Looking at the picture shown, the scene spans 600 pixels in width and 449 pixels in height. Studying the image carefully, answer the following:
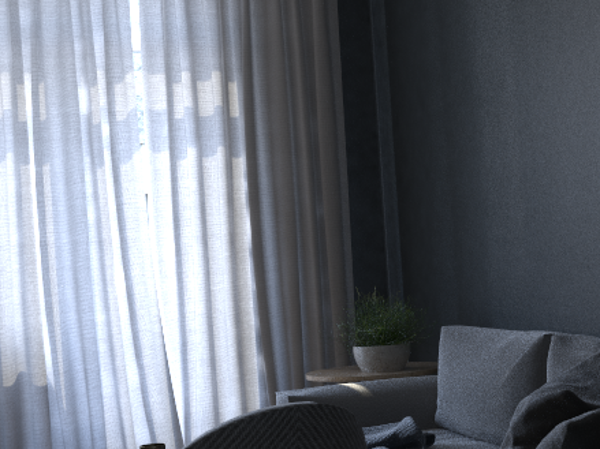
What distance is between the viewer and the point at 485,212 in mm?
4833

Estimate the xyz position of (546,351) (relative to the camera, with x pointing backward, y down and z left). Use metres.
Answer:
(-3.74, 0.40, -0.77)

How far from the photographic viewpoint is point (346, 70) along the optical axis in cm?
599

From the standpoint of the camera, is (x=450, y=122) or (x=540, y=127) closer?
(x=540, y=127)

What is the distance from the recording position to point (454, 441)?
13.6 feet

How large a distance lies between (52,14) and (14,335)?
4.65ft

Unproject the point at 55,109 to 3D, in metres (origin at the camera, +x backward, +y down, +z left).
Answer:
(-5.44, -0.51, 1.07)

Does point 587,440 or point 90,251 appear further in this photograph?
point 90,251

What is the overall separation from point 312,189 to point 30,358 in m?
1.46

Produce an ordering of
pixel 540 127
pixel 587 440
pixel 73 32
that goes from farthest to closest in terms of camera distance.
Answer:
pixel 73 32, pixel 540 127, pixel 587 440

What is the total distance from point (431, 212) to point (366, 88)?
0.91 meters

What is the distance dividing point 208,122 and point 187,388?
3.96 ft

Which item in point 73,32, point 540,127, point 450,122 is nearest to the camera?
point 540,127

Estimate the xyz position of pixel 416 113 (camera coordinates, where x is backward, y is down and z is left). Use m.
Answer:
(-5.53, -0.51, -0.53)

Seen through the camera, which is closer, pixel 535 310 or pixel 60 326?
pixel 535 310

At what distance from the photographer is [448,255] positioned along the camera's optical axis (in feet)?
17.2

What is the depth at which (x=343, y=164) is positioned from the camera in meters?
5.80

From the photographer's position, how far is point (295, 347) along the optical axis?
562 cm

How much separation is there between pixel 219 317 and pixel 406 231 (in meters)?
0.97

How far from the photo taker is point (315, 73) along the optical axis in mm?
5771

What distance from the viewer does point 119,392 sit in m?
5.36

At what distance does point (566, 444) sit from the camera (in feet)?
8.76

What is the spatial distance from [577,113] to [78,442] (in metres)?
2.65
